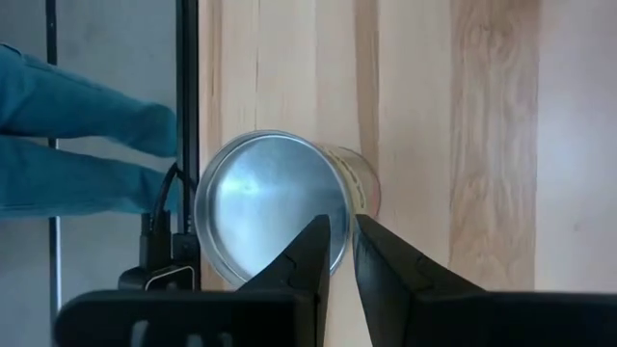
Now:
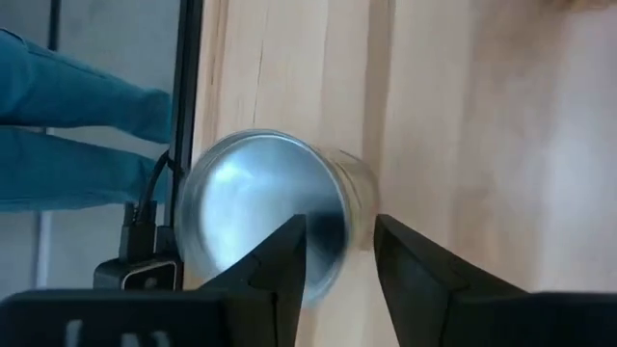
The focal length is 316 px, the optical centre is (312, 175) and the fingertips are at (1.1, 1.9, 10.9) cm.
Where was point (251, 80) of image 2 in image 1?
[249, 88]
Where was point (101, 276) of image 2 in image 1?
[125, 283]
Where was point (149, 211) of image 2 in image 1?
[164, 220]
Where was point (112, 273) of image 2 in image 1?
[135, 280]
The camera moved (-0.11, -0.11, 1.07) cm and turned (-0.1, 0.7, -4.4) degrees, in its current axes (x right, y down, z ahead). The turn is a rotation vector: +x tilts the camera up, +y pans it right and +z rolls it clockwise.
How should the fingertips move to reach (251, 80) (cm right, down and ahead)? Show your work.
Match in image 1: (249, 88)
Lens distortion: small
With the camera's turn undone = (249, 88) rotated by (0.1, -0.7, 4.4) degrees = (252, 82)
Shift in y = 82 - 80 = 2 px, too small to triangulate
Estimated depth ≈ 21.3 cm
Right of the camera = (x - centre x) × depth / focal length = (251 - 312) × 21.3 / 316 = -4.1 cm
Down from the camera = (y - centre y) × depth / focal length = (80 - 175) × 21.3 / 316 = -6.4 cm
From the fingertips = (right, down, depth) - fingertips = (-4.1, -6.4, 21.3) - (1.1, 1.9, 10.9) = (-5.2, -8.3, 10.4) cm
Would closing now pinch that exact spot? no
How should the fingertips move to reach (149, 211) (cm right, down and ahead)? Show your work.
Match in image 1: (164, 220)
Lens distortion: small
With the camera's turn undone = (164, 220) rotated by (0.1, -0.7, 4.4) degrees = (156, 208)
Shift in x = 156 - 149 = 7 px, too small to triangulate
Estimated depth ≈ 23.5 cm
Right of the camera = (x - centre x) × depth / focal length = (149 - 312) × 23.5 / 316 = -12.1 cm
Down from the camera = (y - centre y) × depth / focal length = (211 - 175) × 23.5 / 316 = 2.7 cm
From the fingertips = (right, down, depth) - fingertips = (-12.1, 2.7, 23.5) - (1.1, 1.9, 10.9) = (-13.2, 0.8, 12.6) cm
Would closing now pinch that exact spot? no
